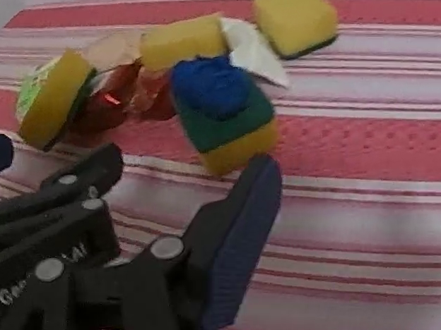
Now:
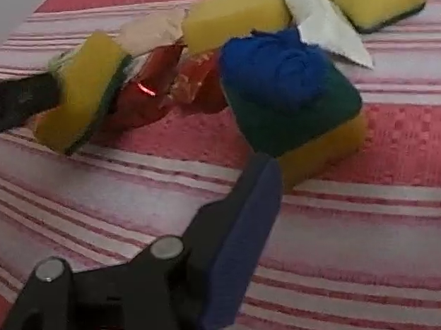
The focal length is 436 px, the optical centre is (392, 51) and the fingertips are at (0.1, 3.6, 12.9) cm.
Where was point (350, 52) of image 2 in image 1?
[271, 75]
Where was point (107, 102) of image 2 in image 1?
[77, 108]
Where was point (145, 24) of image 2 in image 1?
[107, 44]
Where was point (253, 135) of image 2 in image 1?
[194, 136]
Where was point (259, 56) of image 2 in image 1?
[201, 75]
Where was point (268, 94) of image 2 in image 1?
[206, 105]
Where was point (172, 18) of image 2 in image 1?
[130, 41]
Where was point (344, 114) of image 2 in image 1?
[260, 121]
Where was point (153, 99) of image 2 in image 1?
[116, 107]
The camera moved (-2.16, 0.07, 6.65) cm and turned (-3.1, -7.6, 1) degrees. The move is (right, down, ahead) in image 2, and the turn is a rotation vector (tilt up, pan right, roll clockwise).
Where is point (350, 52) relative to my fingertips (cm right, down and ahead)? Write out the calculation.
In image 1: (271, 75)
Lens distortion: too large to triangulate
Depth by eye: about 24.5 cm
Right of the camera = (x - centre x) * depth / focal length = (350 - 392) * 24.5 / 436 = -2.4 cm
Down from the camera = (y - centre y) * depth / focal length = (52 - 51) * 24.5 / 436 = 0.1 cm
From the fingertips = (right, down, depth) - fingertips = (-2.4, 0.1, 24.5) - (0.1, 3.6, 12.9) = (-2.5, -3.5, 11.6) cm
Between the fingers? no
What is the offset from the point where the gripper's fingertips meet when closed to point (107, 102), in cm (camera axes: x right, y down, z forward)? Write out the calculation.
In image 1: (77, 108)
Lens distortion: too large to triangulate
Depth by eye: about 20.8 cm
Right of the camera: about -16.2 cm
Down from the camera: about 2.9 cm
From the fingertips = (right, down, depth) - fingertips = (-16.2, 2.9, 20.8) - (0.1, 3.6, 12.9) = (-16.3, -0.7, 7.9) cm
Between the fingers? no
